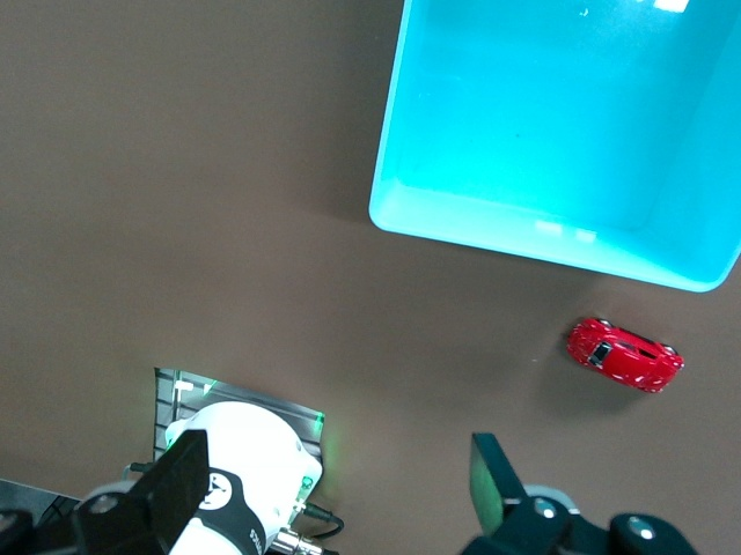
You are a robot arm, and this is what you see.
Q1. Which way do we move the blue box at 559,132 to line it up with the gripper, right or left in the photo?
A1. left

Q2. Looking at this photo, which direction (right or left) should the gripper shift to avoid the car?
A2. left

Q3. Would the fingertips go beyond being level with the car if the gripper moved 6.8 inches the way it points? (yes/no)
A3. No.

Q4. Starting at the car in the picture, would you move down or up to reach the blue box at 559,132?
A4. up

